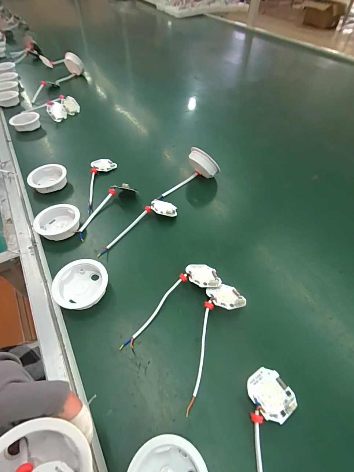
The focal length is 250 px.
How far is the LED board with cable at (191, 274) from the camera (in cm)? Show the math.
Edges: (119, 348), (219, 277)
True size ~ 16.7 cm
Apparent size = sqrt((219 - 119)**2 + (348 - 277)**2) = 123 px
Distance = focal length * true size / apparent size = 250 * 16.7 / 123 = 33.9 cm
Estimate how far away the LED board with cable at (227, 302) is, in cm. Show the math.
Edges: (208, 288), (187, 417)
True size ~ 16.0 cm
Apparent size = sqrt((208 - 187)**2 + (417 - 288)**2) = 131 px
Distance = focal length * true size / apparent size = 250 * 16.0 / 131 = 30.5 cm
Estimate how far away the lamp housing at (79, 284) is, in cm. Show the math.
Edges: (51, 284), (107, 284)
True size ~ 7.9 cm
Apparent size = 107 - 51 = 56 px
Distance = focal length * true size / apparent size = 250 * 7.9 / 56 = 35.3 cm
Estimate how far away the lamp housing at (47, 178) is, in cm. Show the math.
Edges: (26, 179), (67, 179)
True size ~ 8.1 cm
Apparent size = 67 - 26 = 41 px
Distance = focal length * true size / apparent size = 250 * 8.1 / 41 = 49.4 cm
